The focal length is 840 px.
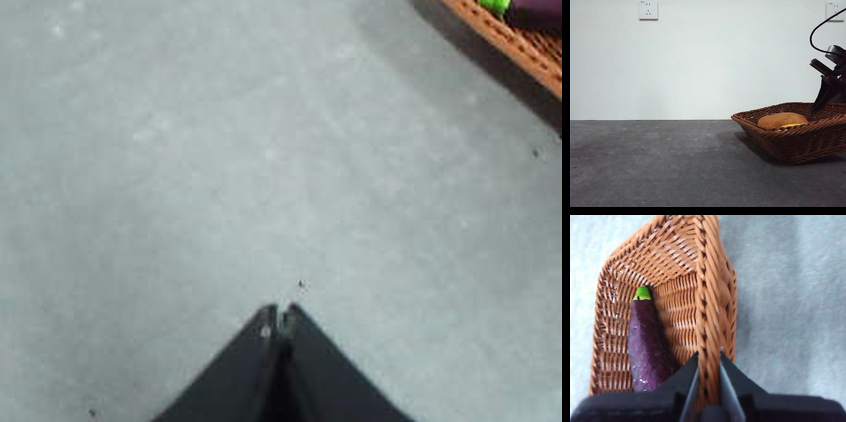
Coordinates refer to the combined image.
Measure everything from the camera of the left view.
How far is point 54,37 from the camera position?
661 millimetres

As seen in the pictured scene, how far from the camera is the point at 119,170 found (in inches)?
23.21

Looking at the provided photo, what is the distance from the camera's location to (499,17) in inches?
24.11

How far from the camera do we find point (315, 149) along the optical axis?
0.59 m

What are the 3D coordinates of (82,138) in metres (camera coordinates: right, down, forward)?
(-0.144, -0.053, 0.607)

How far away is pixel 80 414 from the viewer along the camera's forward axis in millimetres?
497

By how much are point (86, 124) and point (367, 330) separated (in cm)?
25.7

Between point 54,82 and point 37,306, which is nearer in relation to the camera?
point 37,306

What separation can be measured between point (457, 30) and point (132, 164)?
0.885 ft

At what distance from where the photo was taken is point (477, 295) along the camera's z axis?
0.53m

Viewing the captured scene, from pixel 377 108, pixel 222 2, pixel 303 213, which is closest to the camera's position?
pixel 303 213

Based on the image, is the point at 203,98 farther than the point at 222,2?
No

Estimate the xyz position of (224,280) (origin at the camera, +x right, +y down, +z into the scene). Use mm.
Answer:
(-36, 44, 540)

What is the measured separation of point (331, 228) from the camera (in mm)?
557

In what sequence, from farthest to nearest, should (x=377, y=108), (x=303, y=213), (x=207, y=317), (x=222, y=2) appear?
(x=222, y=2) → (x=377, y=108) → (x=303, y=213) → (x=207, y=317)

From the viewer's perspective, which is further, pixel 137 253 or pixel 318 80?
pixel 318 80

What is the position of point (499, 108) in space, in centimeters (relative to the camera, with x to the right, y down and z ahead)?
(15.8, -7.4, 60.3)

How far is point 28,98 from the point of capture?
628mm

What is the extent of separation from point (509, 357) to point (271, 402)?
0.42m

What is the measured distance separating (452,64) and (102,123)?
0.867ft

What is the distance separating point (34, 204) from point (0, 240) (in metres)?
0.03

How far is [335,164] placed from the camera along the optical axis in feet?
1.92

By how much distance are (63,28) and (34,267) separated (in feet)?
0.71
